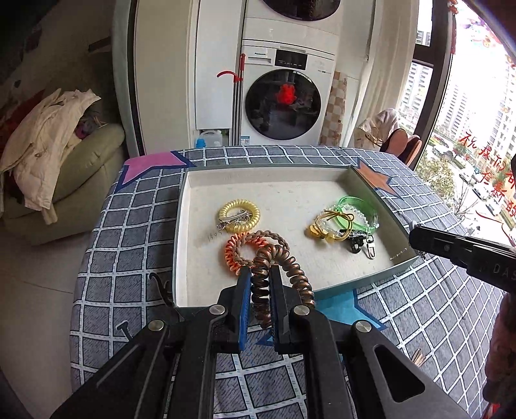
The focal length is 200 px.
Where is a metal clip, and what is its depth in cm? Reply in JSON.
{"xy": [242, 216], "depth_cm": 25.1}
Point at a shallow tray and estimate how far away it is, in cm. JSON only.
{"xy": [289, 195], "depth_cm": 30.1}
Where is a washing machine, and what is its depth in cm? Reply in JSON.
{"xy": [287, 82], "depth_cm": 98.0}
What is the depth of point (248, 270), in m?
0.115
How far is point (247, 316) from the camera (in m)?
0.083
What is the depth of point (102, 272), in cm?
18.0
